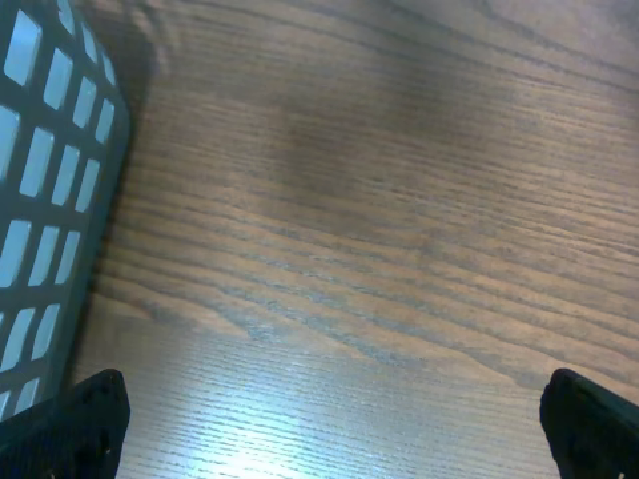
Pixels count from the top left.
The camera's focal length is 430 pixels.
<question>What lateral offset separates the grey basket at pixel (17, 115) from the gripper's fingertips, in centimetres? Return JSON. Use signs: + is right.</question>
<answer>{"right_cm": -10.9}</answer>
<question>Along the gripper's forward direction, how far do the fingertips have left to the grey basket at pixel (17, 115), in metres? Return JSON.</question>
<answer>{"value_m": 0.082}</answer>
